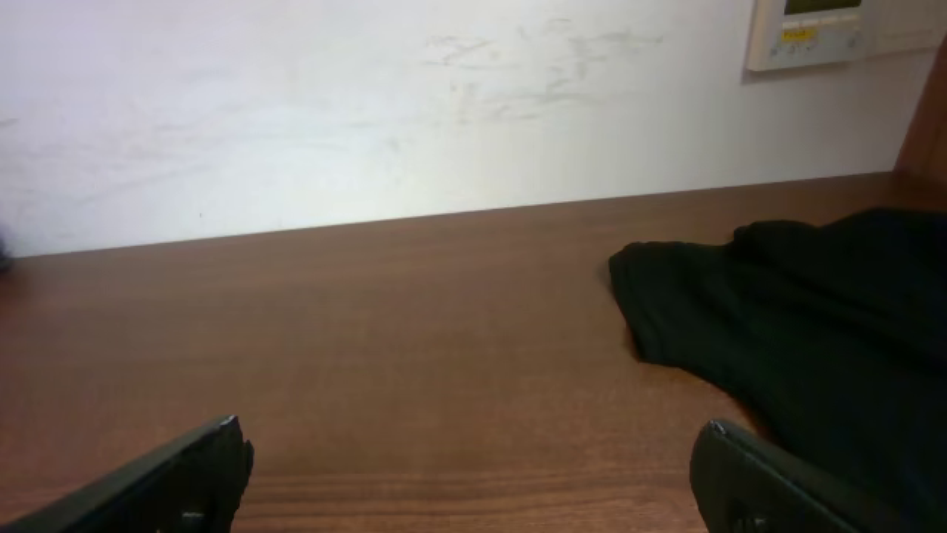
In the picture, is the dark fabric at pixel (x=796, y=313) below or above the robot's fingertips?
In the picture, the dark fabric at pixel (x=796, y=313) is above the robot's fingertips.

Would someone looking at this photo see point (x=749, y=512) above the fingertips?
No.

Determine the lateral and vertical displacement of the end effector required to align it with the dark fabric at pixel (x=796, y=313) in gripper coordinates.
You'd move 26.7 cm to the right and 12.7 cm down.

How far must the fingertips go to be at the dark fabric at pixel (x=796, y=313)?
That's about 40.1 cm.

